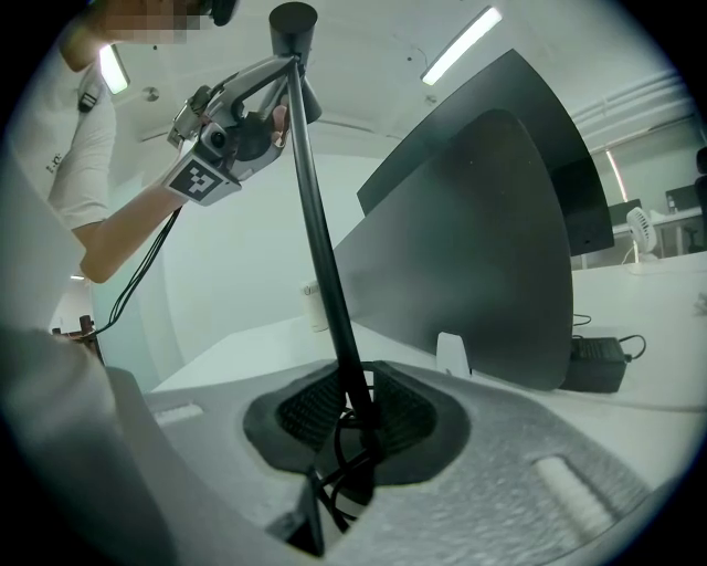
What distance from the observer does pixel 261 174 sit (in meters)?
1.540

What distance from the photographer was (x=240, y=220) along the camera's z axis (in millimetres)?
1417

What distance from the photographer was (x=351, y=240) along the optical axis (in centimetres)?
38.8

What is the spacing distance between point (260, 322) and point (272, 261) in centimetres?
57.9

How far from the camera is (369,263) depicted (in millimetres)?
340

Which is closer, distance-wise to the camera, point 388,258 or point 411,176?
point 411,176

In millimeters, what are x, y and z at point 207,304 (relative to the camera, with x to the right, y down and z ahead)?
(-1365, 229, 1235)

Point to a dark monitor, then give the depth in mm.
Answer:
(497,220), 107 mm

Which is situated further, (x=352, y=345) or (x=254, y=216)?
(x=254, y=216)

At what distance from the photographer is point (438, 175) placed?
14.5cm

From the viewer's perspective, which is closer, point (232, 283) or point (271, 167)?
point (232, 283)

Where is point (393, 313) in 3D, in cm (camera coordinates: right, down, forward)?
(7.3, 6.3, 30.5)

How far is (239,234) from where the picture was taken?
140.2 centimetres

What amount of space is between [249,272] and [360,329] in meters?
1.389

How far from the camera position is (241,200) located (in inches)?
56.61

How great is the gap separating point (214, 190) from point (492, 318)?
0.334m

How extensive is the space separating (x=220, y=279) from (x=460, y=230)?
1781mm

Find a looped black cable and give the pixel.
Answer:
[330, 486]

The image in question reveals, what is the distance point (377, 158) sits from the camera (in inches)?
85.29
